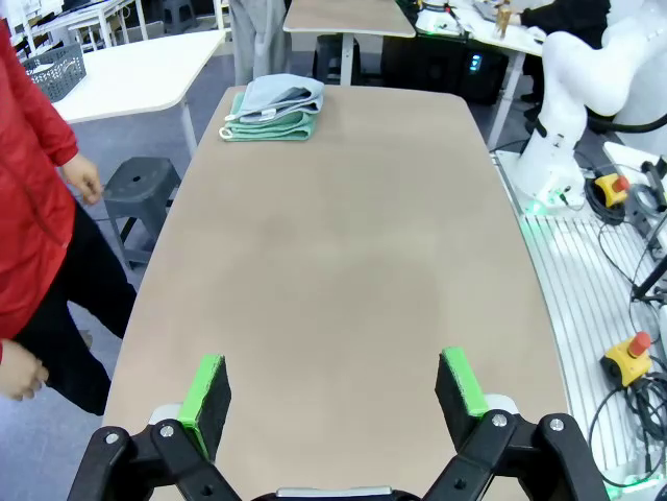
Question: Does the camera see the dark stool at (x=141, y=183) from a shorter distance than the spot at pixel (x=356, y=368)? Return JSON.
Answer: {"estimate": false}

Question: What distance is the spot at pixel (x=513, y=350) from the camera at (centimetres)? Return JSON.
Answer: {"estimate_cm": 46.0}

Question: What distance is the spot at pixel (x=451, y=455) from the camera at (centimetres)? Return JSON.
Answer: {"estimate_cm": 37.8}

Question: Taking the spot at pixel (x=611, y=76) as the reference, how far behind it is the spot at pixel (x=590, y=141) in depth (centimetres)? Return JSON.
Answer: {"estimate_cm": 186.7}

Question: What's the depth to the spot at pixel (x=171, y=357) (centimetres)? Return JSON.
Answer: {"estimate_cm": 44.4}

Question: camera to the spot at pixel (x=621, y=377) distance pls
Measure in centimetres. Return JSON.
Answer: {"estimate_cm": 52.5}

